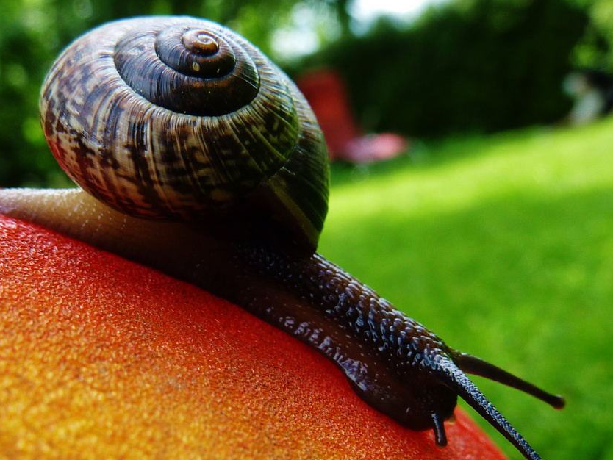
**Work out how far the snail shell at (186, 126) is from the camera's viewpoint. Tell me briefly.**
Approximately 5.7 centimeters.

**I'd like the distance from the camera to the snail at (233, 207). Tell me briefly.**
Its depth is about 6.2 centimeters.

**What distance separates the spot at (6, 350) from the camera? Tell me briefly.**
The spot at (6, 350) sits about 4.7 centimeters away.

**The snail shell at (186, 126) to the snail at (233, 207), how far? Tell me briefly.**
It comes to 0.7 centimeters.

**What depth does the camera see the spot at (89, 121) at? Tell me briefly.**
5.9 centimeters.

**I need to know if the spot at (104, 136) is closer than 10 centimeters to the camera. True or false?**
True.

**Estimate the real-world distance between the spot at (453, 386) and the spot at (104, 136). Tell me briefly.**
I get 3.0 centimeters.

